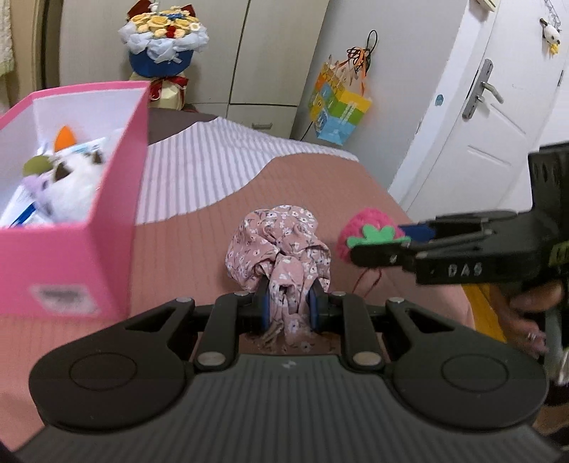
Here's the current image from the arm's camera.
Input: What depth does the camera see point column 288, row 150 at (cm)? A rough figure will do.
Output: 46
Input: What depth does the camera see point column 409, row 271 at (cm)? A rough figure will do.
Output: 16
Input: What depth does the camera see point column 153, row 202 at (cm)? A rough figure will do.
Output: 28
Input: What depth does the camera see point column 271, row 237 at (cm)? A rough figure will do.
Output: 15
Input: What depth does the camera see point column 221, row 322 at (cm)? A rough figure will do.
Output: 8
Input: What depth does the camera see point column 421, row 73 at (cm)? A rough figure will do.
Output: 59
